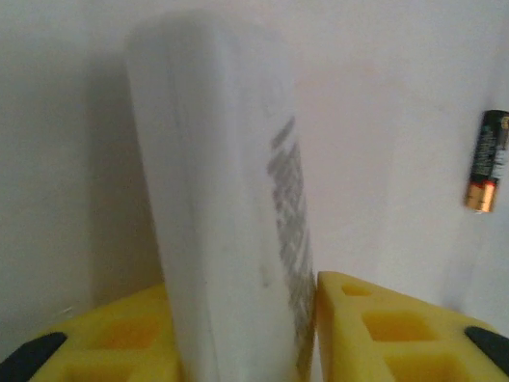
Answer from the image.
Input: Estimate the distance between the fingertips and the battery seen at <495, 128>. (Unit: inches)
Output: 5
